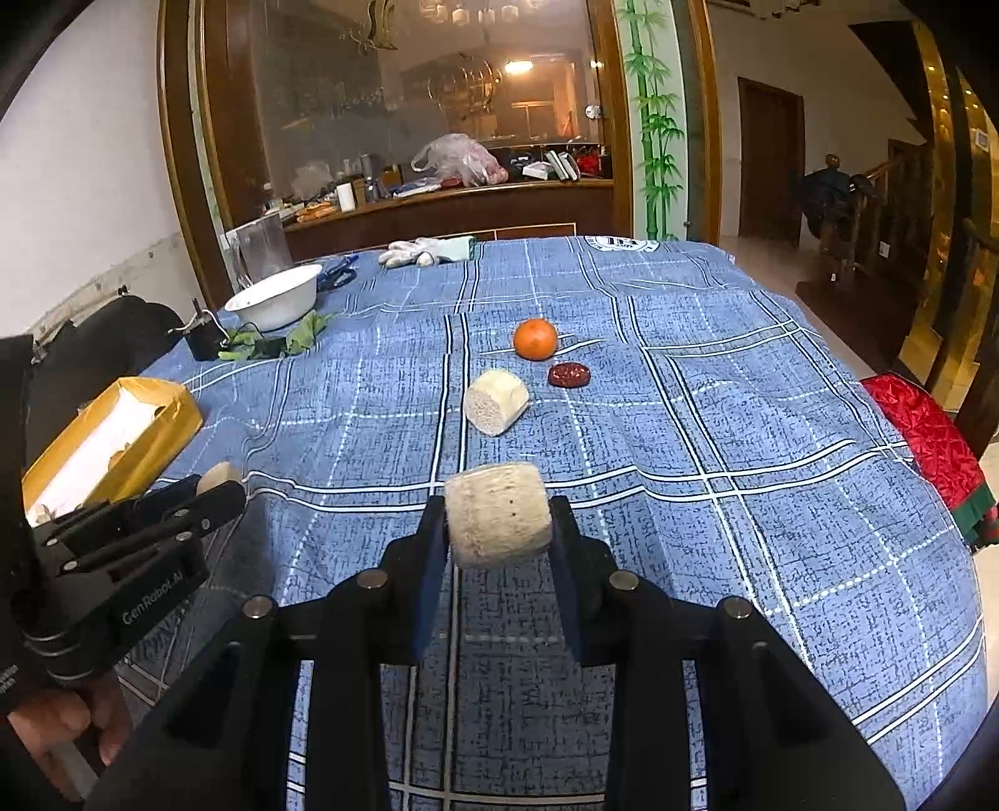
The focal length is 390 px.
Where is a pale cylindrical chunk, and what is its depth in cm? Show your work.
Location: (497, 505)
Opposite edges: (447, 522), (548, 509)
Span in the image = √((548 − 447)² + (522 − 509)²) = 102 px
Physical span ≈ 2.9 cm
Distance from the camera = focal length × physical span / span in the image = 390 × 2.9 / 102 = 11.1 cm
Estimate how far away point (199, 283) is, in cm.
111.6
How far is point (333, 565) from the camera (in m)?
0.174
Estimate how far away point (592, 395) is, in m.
0.265
